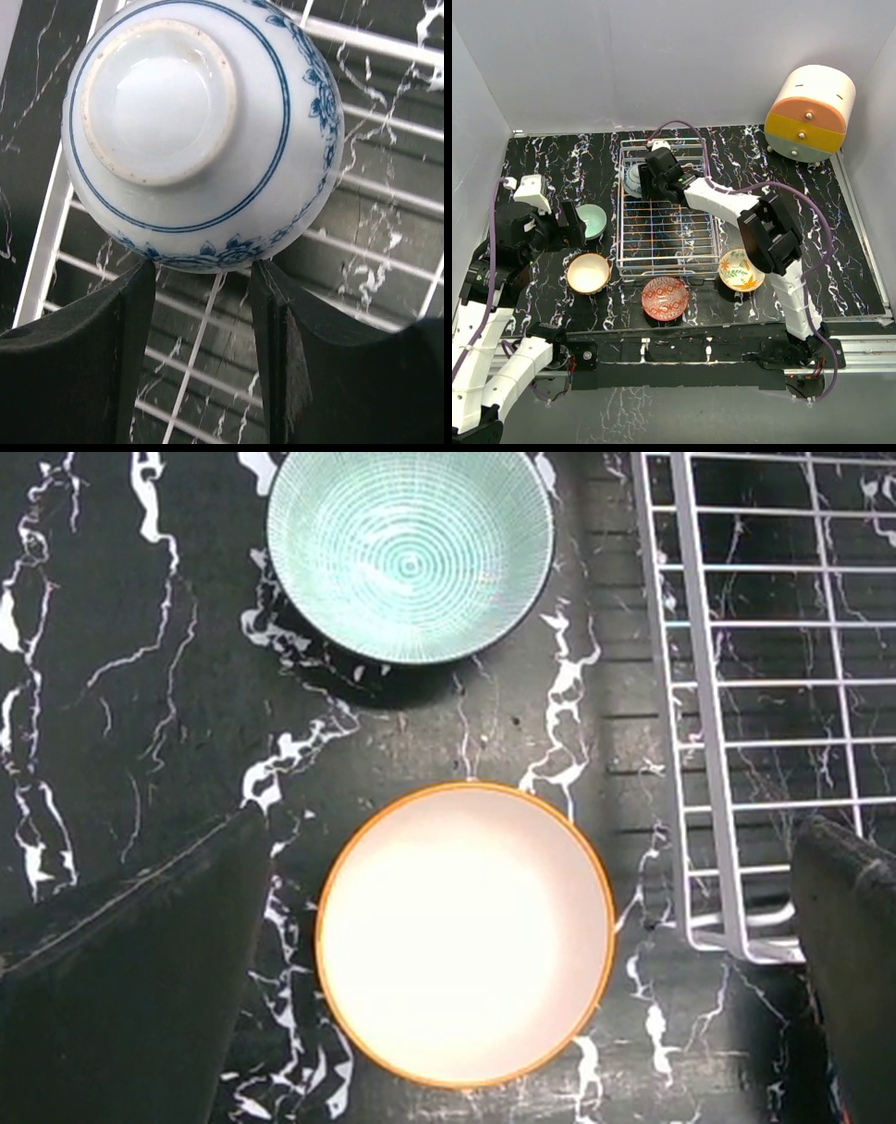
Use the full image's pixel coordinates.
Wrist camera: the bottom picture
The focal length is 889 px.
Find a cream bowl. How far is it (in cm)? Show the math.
Pixel: (468, 936)
Endpoints: (465, 782), (465, 1089)
Span in the image = 1089 − 782 = 307 px
Physical span ≈ 11.2 cm
Depth = focal length × physical span / span in the image = 889 × 11.2 / 307 = 32.4 cm
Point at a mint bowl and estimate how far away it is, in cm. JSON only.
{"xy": [411, 527], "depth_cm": 38.7}
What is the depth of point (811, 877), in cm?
13.5
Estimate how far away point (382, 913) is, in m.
0.344
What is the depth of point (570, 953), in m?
0.347
